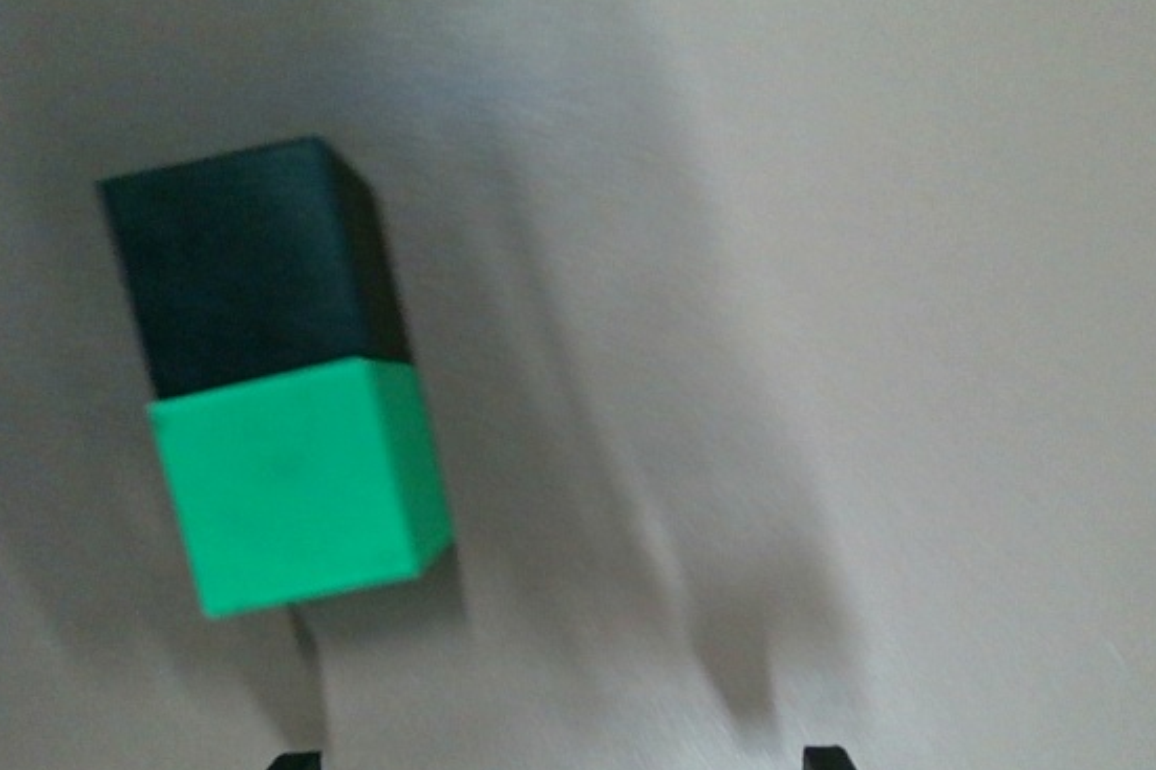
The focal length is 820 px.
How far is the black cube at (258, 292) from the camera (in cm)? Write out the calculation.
True span ≈ 3.2 cm
Opposite edges: (228, 155), (277, 372)
Span in the image = √((277 − 228)² + (372 − 155)²) = 222 px
Depth = focal length × true span / span in the image = 820 × 3.2 / 222 = 11.8 cm
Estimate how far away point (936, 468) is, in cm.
16.4
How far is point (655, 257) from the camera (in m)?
0.158
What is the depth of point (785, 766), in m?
0.168
